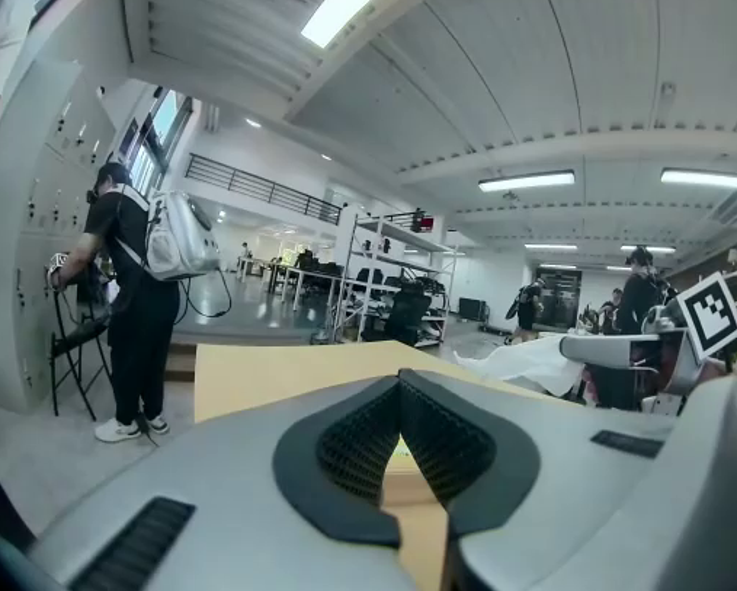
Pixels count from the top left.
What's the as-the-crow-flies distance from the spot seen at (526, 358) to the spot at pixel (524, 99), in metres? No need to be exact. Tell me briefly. approx 2.3 metres
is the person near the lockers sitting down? no, they're standing
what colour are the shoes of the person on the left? white
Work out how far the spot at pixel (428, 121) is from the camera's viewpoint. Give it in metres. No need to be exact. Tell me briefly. Depth: 1.9 metres.
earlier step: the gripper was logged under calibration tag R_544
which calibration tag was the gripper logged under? R_544
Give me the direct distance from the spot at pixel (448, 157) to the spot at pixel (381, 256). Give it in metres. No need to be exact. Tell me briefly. Approximately 1.6 metres.
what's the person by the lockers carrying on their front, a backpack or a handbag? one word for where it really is back
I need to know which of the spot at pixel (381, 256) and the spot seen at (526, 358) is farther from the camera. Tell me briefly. The spot at pixel (381, 256), I'd say.
